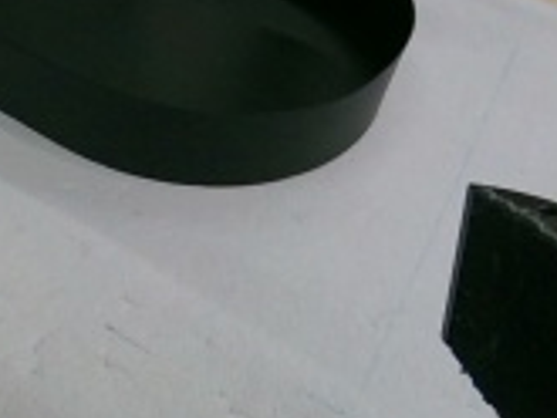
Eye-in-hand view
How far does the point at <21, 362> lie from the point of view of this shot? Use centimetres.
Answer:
17.3
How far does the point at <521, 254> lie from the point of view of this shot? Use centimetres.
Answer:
10.2
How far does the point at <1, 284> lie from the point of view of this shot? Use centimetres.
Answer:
18.8
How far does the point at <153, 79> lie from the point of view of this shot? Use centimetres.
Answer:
26.2
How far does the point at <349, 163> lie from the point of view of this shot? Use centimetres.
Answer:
25.7
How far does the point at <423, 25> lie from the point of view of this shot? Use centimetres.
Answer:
33.1
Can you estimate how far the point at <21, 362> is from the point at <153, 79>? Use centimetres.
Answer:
12.4
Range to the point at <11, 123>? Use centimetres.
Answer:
23.1
